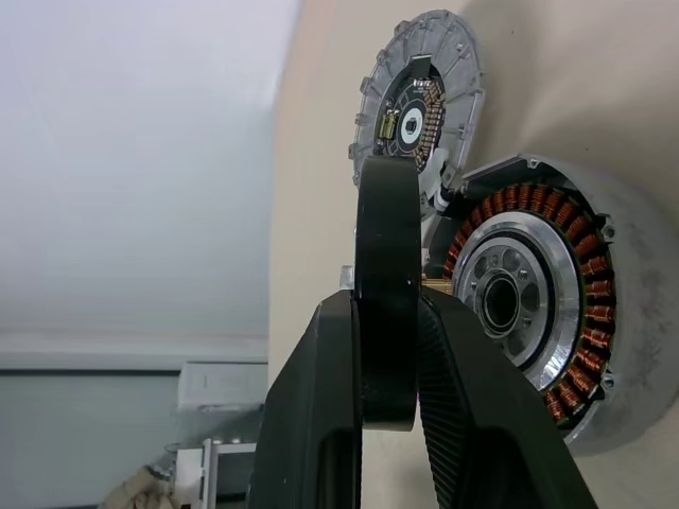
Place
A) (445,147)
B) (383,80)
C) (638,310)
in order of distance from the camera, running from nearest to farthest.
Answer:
1. (638,310)
2. (445,147)
3. (383,80)

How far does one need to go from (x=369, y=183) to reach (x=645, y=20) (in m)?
0.10

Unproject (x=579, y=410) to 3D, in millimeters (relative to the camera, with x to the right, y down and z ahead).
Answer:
(63, 40, 107)

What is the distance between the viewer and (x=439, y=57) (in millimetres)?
180

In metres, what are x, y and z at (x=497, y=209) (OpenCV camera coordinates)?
(0.056, -0.016, 0.145)

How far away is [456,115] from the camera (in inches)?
6.48

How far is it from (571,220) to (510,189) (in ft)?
0.09

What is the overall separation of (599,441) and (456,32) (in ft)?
0.50

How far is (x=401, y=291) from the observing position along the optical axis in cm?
8.6

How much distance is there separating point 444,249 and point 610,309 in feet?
0.24

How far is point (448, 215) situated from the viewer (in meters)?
0.17

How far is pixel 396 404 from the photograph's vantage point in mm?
89

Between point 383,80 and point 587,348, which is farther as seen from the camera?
point 383,80

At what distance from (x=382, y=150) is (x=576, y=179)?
123 millimetres

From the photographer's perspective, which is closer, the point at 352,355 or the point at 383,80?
the point at 352,355

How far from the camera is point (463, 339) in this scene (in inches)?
2.88

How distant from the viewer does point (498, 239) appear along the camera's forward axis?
0.14 meters

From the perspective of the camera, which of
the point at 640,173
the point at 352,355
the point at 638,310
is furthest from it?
the point at 640,173

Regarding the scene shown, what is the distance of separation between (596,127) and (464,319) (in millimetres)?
98

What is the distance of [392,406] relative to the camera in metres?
0.09

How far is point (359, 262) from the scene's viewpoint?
8.8 cm

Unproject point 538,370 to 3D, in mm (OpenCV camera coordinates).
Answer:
(60, 34, 122)

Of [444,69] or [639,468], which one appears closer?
[639,468]
